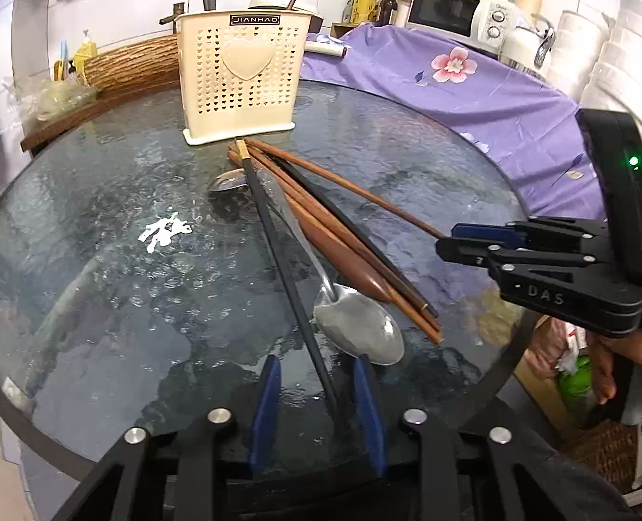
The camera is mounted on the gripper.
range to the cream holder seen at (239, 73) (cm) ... 25.4
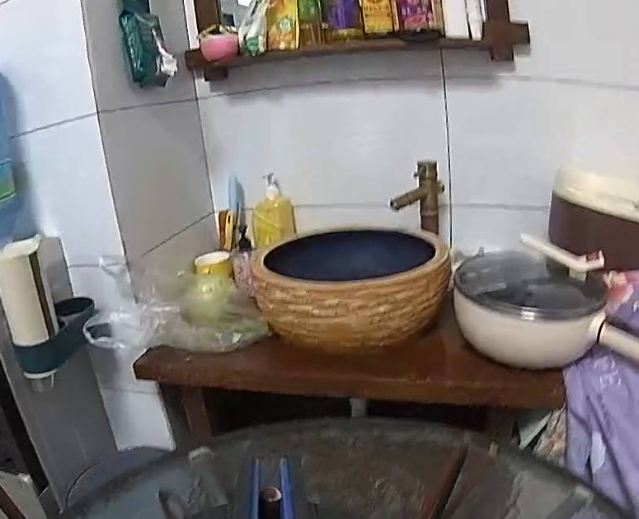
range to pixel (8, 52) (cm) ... 83.9
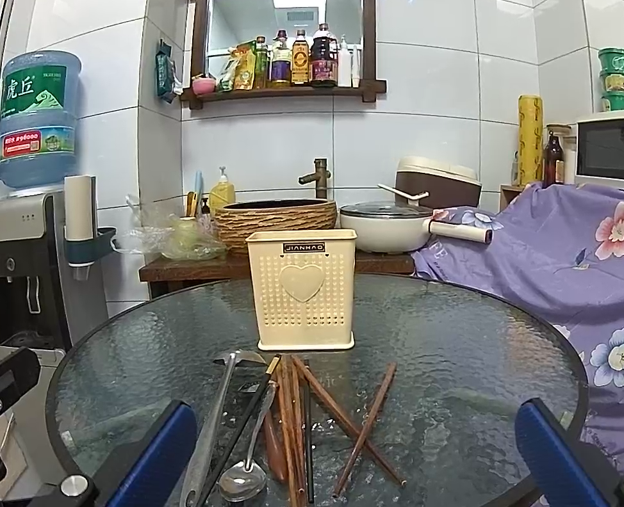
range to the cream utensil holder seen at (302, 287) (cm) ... 52.1
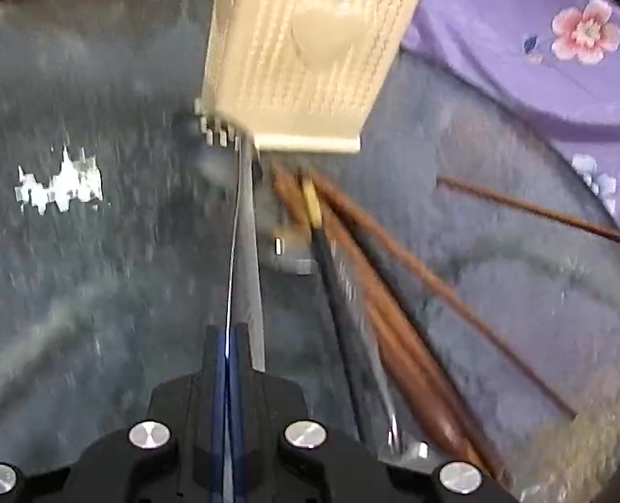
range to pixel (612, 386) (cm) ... 29.9
